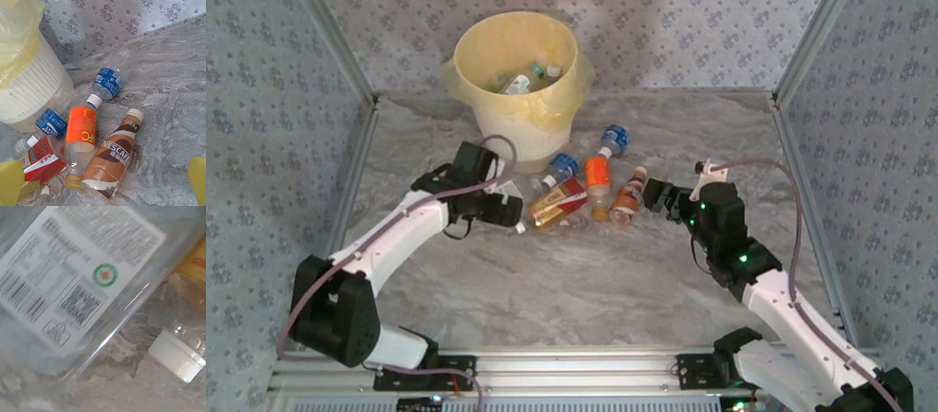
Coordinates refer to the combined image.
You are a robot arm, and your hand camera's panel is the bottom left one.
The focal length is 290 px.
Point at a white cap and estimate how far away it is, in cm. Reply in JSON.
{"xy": [178, 354], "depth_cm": 15.6}
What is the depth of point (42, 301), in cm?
15.6
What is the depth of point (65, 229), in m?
0.157
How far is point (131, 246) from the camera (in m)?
0.157
